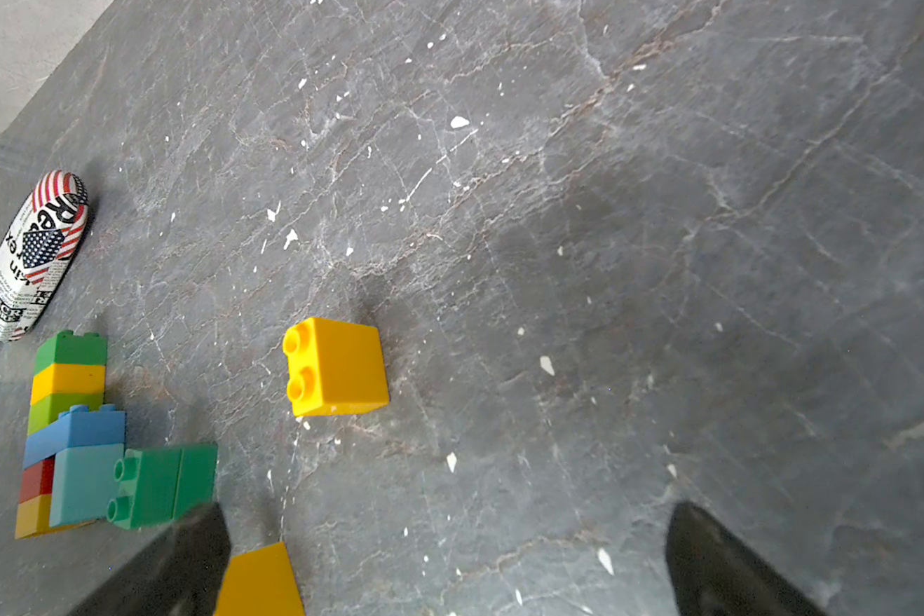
How far left or right of the fingertips is the green brick @ (68, 348)? Roughly is fine.
Answer:
left 27 cm
Which way must you shift to be aligned with the blue brick @ (82, 427): left or right?
Answer:
left
What's the approach-axis offset to the green brick @ (68, 348) from the fingertips? Roughly is fine.
Answer:
20 cm
